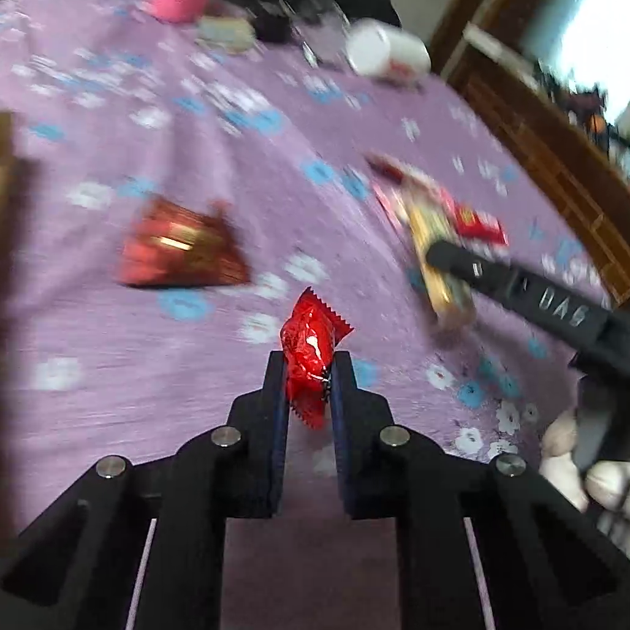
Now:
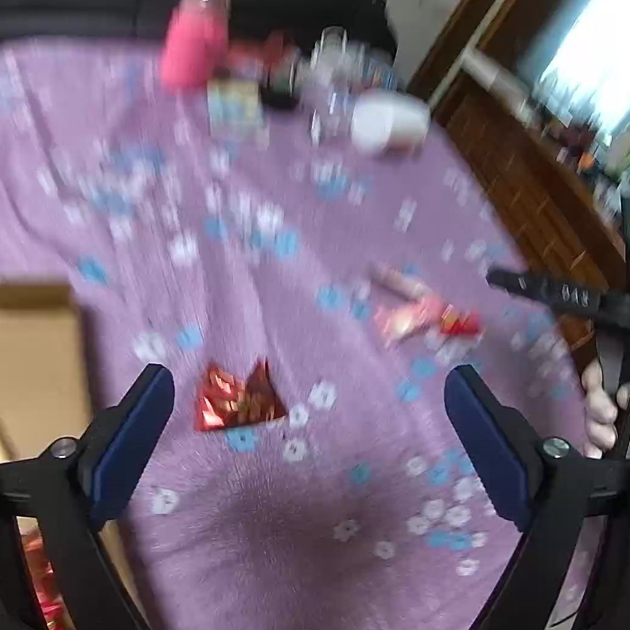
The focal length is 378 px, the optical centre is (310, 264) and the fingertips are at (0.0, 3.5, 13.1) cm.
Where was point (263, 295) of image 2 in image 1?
[237, 157]
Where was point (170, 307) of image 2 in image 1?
[124, 160]
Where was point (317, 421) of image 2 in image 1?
[295, 295]
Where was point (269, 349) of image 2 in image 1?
[238, 206]
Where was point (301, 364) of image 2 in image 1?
[277, 231]
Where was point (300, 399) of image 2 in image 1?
[273, 267]
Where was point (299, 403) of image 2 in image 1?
[272, 271]
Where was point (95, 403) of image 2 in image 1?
[5, 245]
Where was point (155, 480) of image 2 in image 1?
[52, 344]
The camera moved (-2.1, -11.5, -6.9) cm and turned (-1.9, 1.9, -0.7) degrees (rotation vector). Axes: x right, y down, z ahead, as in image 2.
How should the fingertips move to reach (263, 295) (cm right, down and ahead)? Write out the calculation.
Match in image 1: (237, 157)
Lens distortion: small
Without the rotation = (237, 157) rotated by (1.9, -1.9, 0.7) degrees = (225, 142)
Parallax in y = 142 - 295 = -153 px
Pixels from centre = 142 - 264 = -122 px
Depth = (focal length * move down - pixels from centre * move ahead) / parallax = (378 * (-11.5) - (-122) * (-6.9)) / (-153) = (-4347 - 841.8) / (-153) = -5188.8 / (-153) = 33.9 cm
Right of the camera = (x - centre x) * depth / focal length = (263 - 310) * 33.9 / 378 = -4.2 cm
Down from the camera = (y - centre y) * depth / focal length = (295 - 264) * 33.9 / 378 = 2.8 cm
From the fingertips = (right, down, depth) - fingertips = (-4.2, 2.8, 33.9) - (0.0, 3.5, 13.1) = (-4.2, -0.7, 20.8) cm
Between the fingers? no
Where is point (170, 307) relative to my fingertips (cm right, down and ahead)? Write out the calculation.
Match in image 1: (124, 160)
Lens distortion: too large to triangulate
Depth: about 29.1 cm
Right of the camera: about -11.4 cm
Down from the camera: about 3.6 cm
From the fingertips = (right, down, depth) - fingertips = (-11.4, 3.6, 29.1) - (0.0, 3.5, 13.1) = (-11.4, 0.1, 16.0) cm
Between the fingers? no
